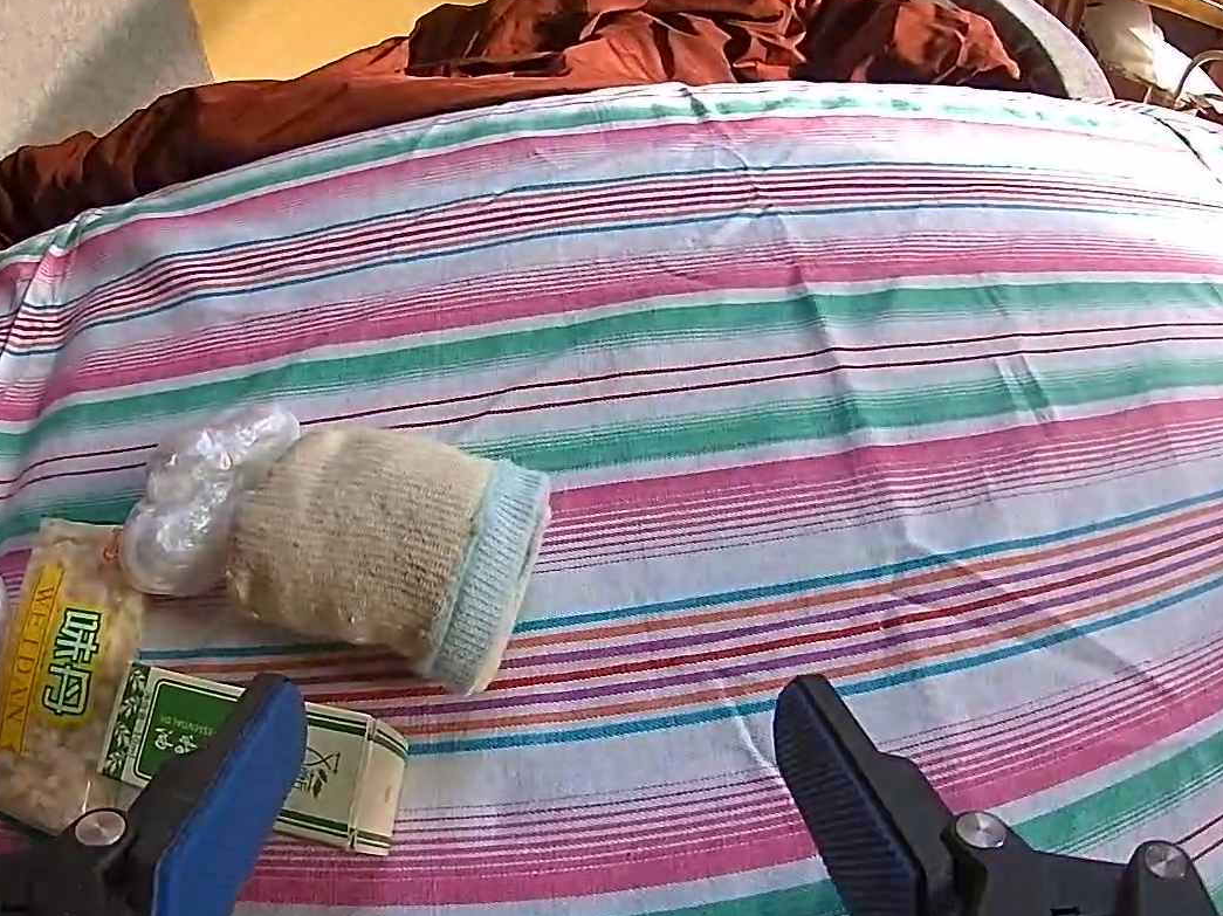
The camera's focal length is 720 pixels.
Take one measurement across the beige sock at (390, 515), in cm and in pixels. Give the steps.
True size ~ 5.4 cm
Edges: (347, 643), (419, 431)
Size in pixels = sqrt((419 - 347)**2 + (643 - 431)**2) = 224 px
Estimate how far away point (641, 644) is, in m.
0.177
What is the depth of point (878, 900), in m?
0.070
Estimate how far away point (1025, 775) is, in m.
0.142
